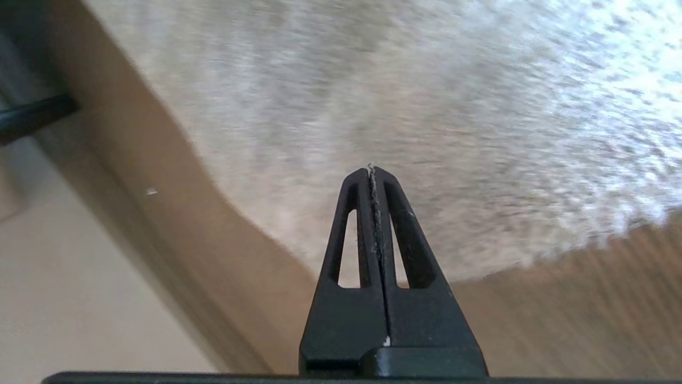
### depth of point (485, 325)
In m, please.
About 0.251 m.

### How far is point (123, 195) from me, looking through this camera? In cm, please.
64.6 cm from the camera.

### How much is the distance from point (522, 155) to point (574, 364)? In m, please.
Close to 0.153 m.

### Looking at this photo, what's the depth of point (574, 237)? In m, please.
Maybe 0.171 m.

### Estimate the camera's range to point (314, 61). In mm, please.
It's 211 mm away.

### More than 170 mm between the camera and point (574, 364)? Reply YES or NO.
YES.

